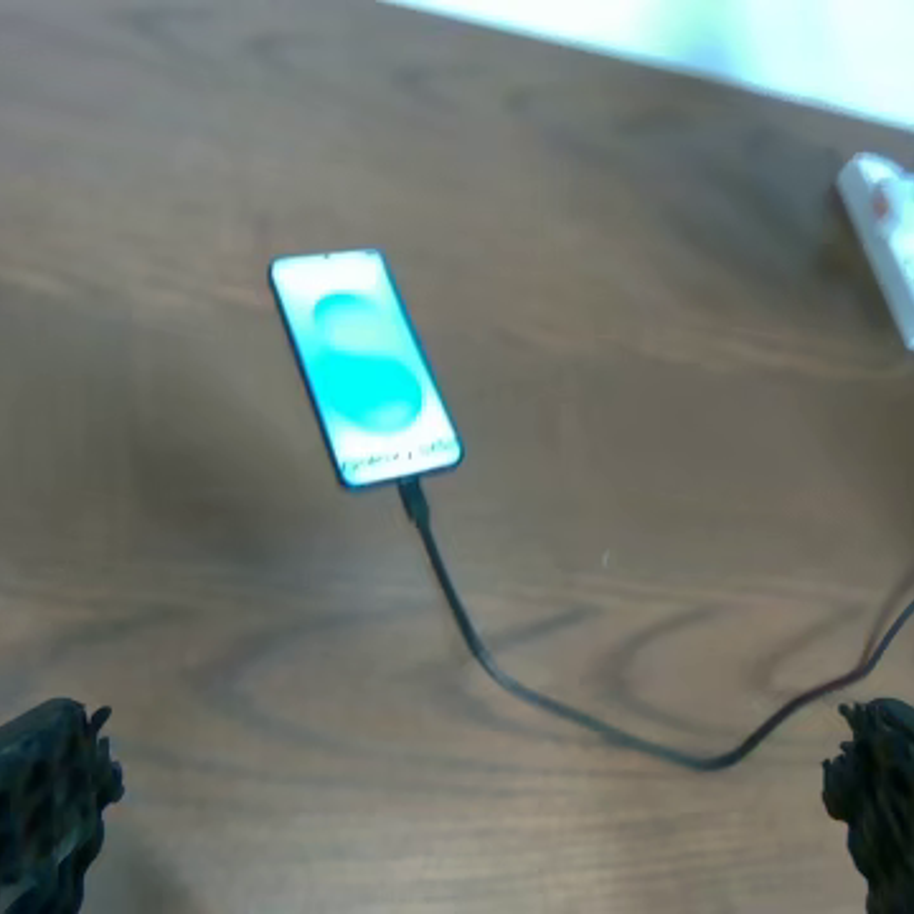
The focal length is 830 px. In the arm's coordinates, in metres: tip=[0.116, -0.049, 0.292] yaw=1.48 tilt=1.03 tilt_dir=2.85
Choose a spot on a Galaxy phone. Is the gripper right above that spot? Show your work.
Galaxy phone: at (369, 369)
Where the gripper would land: (222, 895)
Offset right in the picture ≈ 0.042 m
Offset up in the picture ≈ 0.276 m
Picture right, in the arm's axes = (cos(yaw), sin(yaw)) = (cos(1.48), sin(1.48)) = (0.091, 0.996)
Picture up, in the arm's axes = (-sin(yaw), cos(yaw)) = (-0.996, 0.091)
Move = offset right × picture right + offset up × picture up = 0.042 × (0.091, 0.996) + 0.276 × (-0.996, 0.091) = (-0.271, 0.067) m
Target = tip + move = (0.116, -0.049) + (-0.271, 0.067) = (-0.155, 0.018) m
Distance to move = √((-0.271)² + 0.067²) = 0.279 m
Lined up (within 0.02 m)? 0.279 ≥ 0.02, so no
